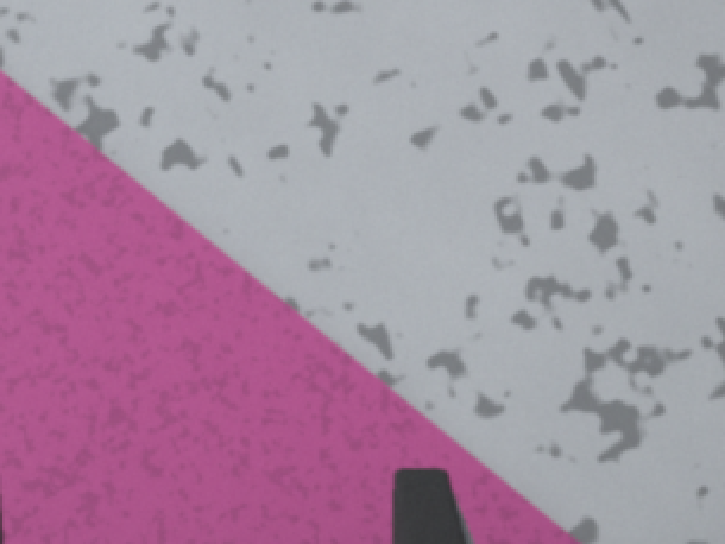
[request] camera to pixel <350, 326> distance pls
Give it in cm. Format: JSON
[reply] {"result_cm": 22.1}
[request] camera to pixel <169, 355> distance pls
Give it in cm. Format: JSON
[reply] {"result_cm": 21.5}
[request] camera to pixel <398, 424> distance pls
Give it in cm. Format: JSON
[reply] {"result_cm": 21.9}
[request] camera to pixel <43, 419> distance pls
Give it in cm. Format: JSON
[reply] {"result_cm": 21.1}
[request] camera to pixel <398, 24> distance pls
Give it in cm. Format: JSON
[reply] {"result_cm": 22.9}
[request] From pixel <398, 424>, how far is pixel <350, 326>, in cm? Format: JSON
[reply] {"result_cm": 2.3}
